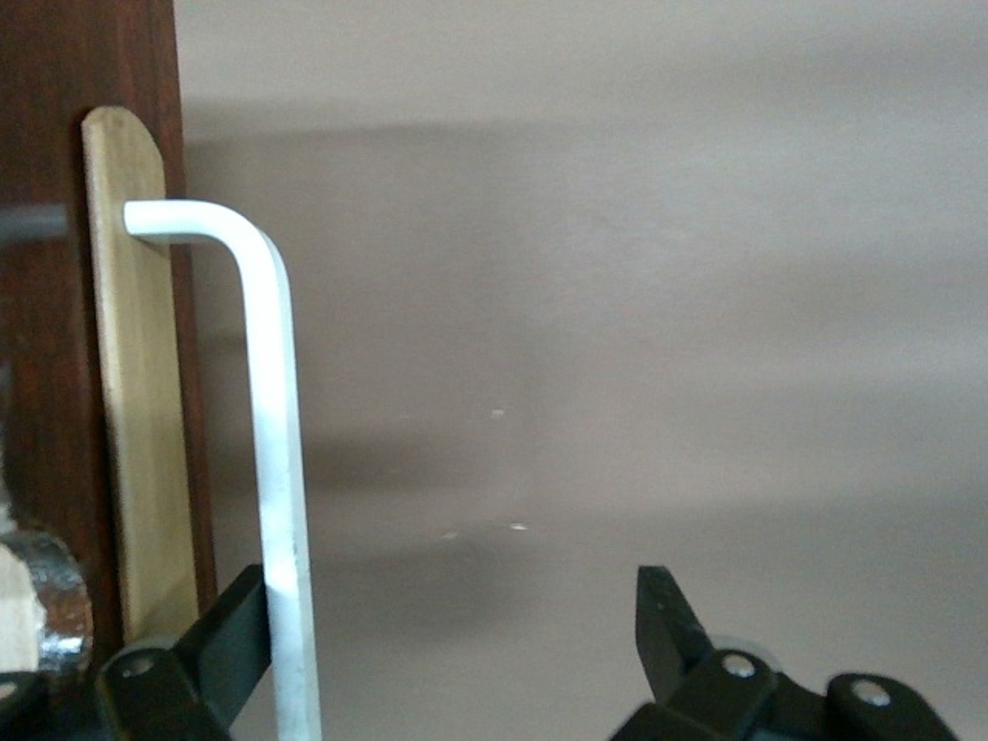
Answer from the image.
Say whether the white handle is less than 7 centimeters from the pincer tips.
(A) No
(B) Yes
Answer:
A
